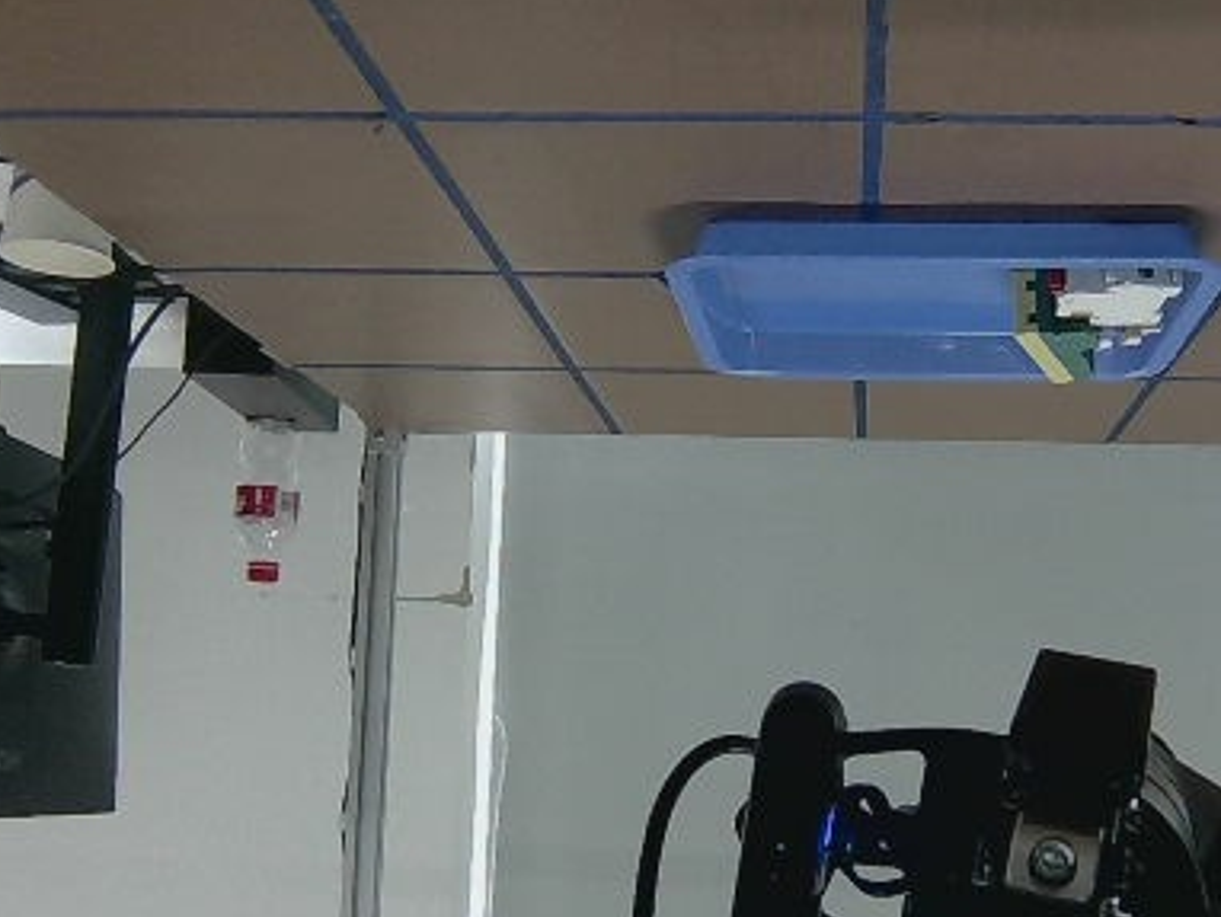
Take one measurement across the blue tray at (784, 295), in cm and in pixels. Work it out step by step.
True size ≈ 33.5 cm
Opposite edges: (675, 298), (1212, 302)
Size in the image = √((1212 - 675)² + (302 - 298)²) = 537 px
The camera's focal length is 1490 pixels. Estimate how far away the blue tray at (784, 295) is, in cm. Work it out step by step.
Depth = focal length × true size / size in the image = 1490 × 33.5 / 537 = 93.0 cm
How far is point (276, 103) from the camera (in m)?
0.740
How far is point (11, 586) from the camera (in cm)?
122.0
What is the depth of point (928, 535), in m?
2.519
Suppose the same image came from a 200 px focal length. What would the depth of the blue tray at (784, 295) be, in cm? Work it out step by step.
Depth = focal length × true size / size in the image = 200 × 33.5 / 537 = 12.5 cm
